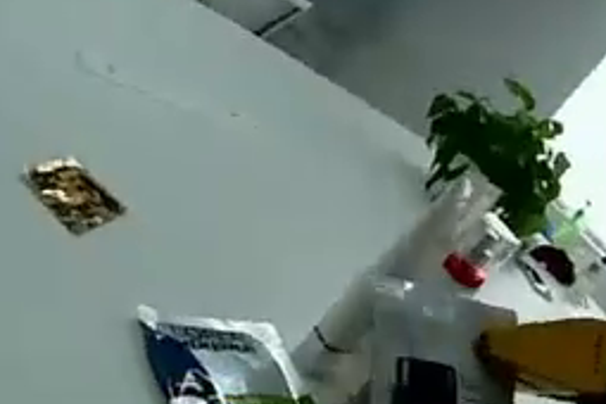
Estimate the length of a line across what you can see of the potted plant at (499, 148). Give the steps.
Actual span: about 35.8 cm
Edge pixels: (427, 109), (559, 181)
Apparent span = sqrt((559 - 427)^2 + (181 - 109)^2) = 150 px
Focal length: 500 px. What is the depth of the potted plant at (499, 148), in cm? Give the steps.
Depth = focal length * actual span / apparent span = 500 * 35.8 / 150 = 119.3 cm
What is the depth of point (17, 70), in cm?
36.3
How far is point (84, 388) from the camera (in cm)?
20.9
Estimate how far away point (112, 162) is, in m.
0.38
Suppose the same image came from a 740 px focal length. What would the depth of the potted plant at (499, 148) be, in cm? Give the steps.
Depth = focal length * actual span / apparent span = 740 * 35.8 / 150 = 176.6 cm
